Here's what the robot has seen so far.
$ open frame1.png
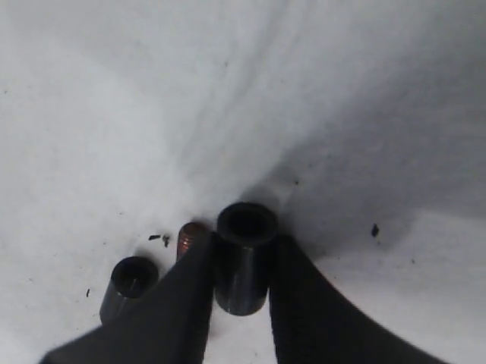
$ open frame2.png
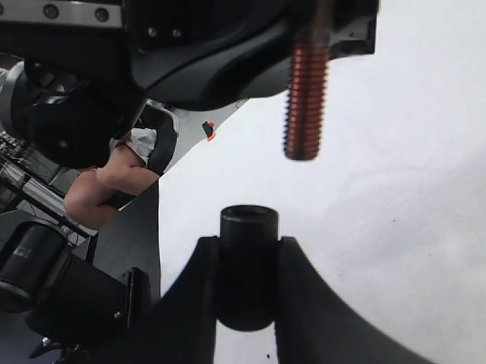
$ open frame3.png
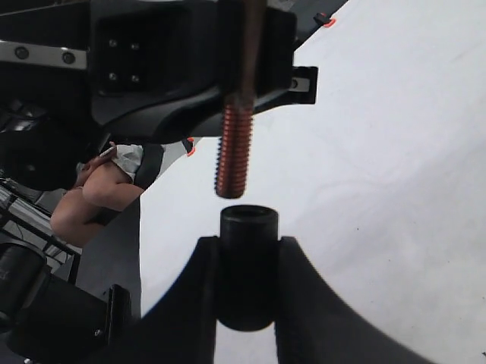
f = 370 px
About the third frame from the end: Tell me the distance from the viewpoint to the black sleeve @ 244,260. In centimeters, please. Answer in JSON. {"value_cm": 10.1}
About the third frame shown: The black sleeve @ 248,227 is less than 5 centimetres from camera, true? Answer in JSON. {"value": false}
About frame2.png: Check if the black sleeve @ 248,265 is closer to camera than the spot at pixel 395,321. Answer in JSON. {"value": true}
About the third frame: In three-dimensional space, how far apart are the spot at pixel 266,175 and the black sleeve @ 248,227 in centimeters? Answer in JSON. {"value_cm": 36.6}
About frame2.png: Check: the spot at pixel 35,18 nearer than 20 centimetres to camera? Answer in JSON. {"value": true}
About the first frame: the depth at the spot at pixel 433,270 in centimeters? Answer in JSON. {"value_cm": 10.2}
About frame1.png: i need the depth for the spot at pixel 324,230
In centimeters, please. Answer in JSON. {"value_cm": 10.8}
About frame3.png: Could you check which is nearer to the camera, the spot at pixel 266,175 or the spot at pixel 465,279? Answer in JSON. {"value": "spot at pixel 465,279"}
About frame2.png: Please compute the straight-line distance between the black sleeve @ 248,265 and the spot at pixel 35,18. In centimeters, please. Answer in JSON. {"value_cm": 10.3}
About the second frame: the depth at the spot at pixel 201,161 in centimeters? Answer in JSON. {"value_cm": 63.5}
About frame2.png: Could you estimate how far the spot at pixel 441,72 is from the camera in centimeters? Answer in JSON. {"value_cm": 38.9}
